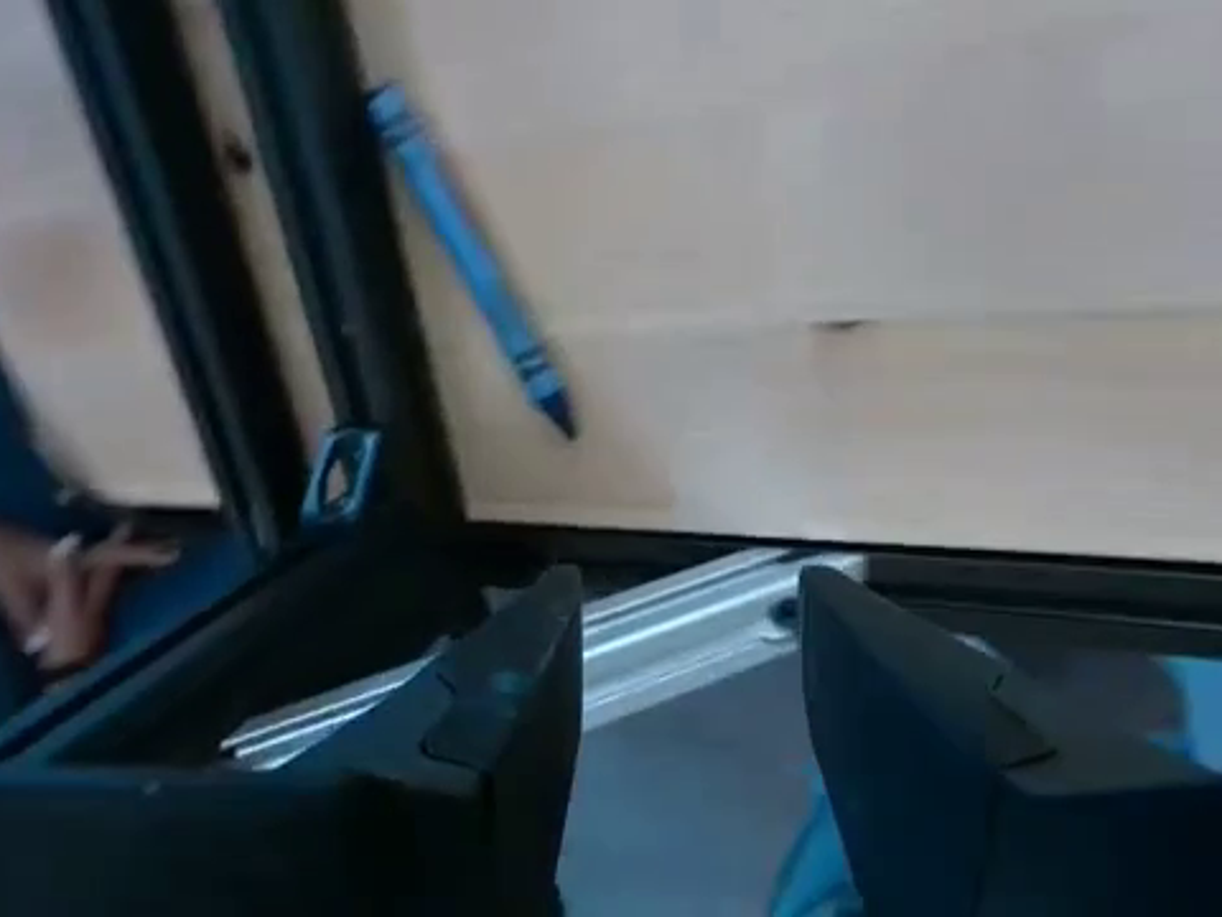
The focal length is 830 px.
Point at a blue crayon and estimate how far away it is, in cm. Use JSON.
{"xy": [472, 255], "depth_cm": 19.7}
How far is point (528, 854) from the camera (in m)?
0.069
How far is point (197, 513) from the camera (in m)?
0.278
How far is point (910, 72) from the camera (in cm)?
14.9
